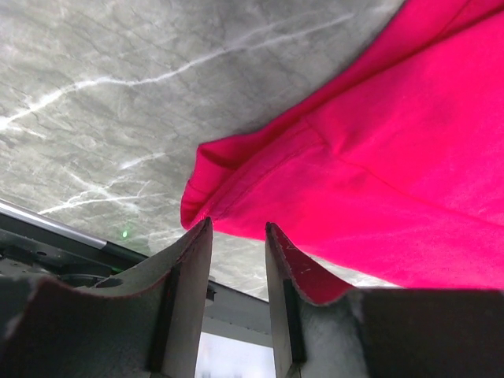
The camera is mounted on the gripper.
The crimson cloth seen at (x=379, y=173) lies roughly 0.07 m from the fingertips.
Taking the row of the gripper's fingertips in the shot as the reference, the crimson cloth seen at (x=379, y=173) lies above it.
